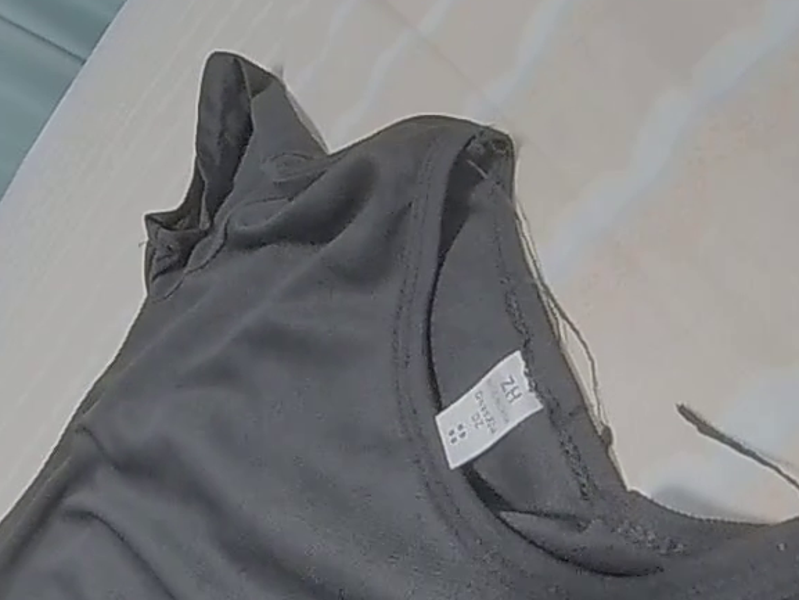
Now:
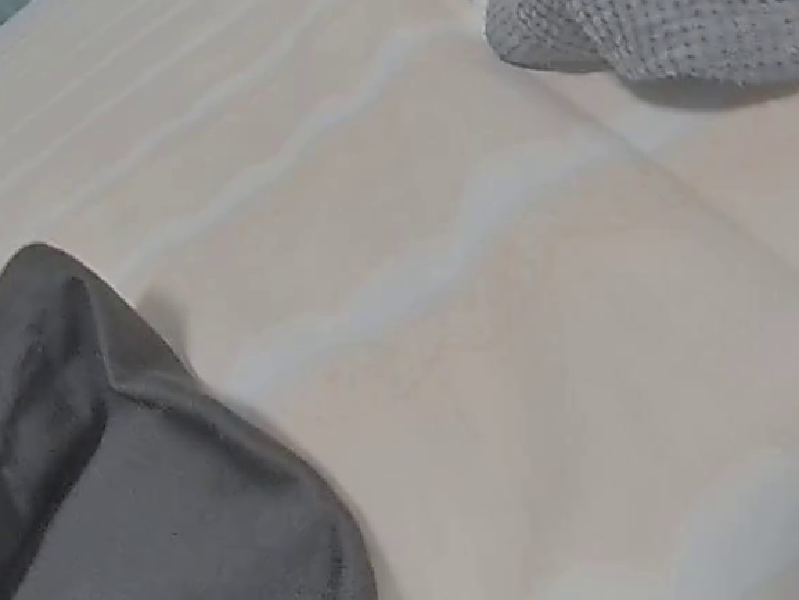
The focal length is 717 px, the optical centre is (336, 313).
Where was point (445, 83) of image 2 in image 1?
out of view
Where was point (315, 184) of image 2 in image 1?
[291, 43]
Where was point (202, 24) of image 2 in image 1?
out of view
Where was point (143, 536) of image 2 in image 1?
[247, 163]
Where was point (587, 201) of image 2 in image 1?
[360, 14]
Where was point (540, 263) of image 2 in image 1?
[347, 38]
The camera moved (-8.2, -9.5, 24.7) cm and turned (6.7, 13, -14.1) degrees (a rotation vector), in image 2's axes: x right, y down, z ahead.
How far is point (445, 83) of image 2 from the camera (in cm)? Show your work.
In image 1: out of view, so can't triangulate
Estimated depth: about 17.2 cm
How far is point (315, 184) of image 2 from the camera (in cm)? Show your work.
In image 1: (291, 43)
Lens distortion: too large to triangulate
Estimated depth: about 17.5 cm
